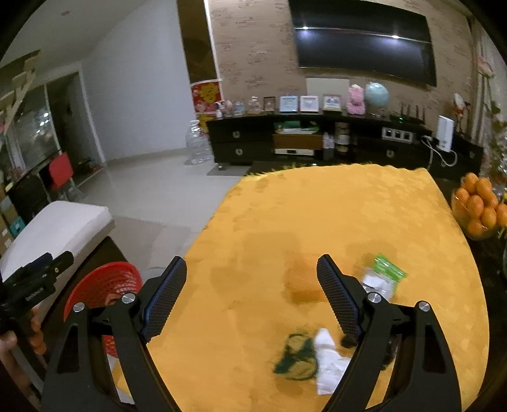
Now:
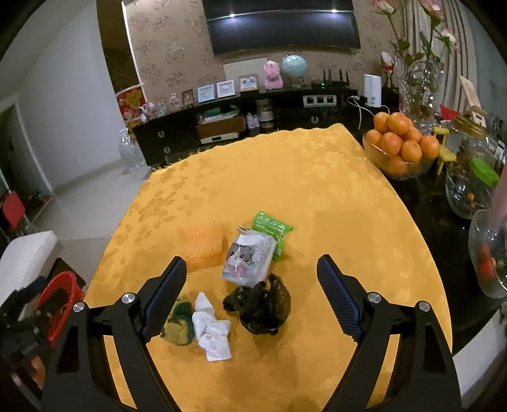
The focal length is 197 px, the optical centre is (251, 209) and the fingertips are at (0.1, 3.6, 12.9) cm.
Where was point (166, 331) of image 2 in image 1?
[292, 369]
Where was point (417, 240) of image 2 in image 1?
[481, 297]
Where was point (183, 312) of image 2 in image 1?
[310, 349]
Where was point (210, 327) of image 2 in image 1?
[335, 364]
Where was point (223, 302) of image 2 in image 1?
[341, 339]
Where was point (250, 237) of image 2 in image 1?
[375, 279]
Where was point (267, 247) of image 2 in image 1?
[387, 291]
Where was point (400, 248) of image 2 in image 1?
[468, 303]
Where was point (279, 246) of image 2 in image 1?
[393, 289]
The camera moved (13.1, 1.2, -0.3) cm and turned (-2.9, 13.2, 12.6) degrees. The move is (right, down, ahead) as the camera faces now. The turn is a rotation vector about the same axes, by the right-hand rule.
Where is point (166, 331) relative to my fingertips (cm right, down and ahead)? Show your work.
In image 1: (292, 369)
Lens distortion: too large to triangulate
Estimated depth ≈ 16.7 cm
Right of the camera ≈ -9.2 cm
Down from the camera ≈ 13.2 cm
From the fingertips = (right, down, depth) − fingertips = (-9.2, 13.2, 16.7) − (0.1, 3.6, 12.9) = (-9.3, 9.6, 3.8) cm
Would closing now pinch that exact spot? no
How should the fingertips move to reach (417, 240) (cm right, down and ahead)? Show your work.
In image 1: (481, 297)
Lens distortion: too large to triangulate
Estimated depth ≈ 21.8 cm
Right of the camera ≈ 25.6 cm
Down from the camera ≈ 4.8 cm
From the fingertips = (right, down, depth) − fingertips = (25.6, 4.8, 21.8) − (0.1, 3.6, 12.9) = (25.5, 1.2, 8.9) cm
Would closing now pinch that exact spot? no
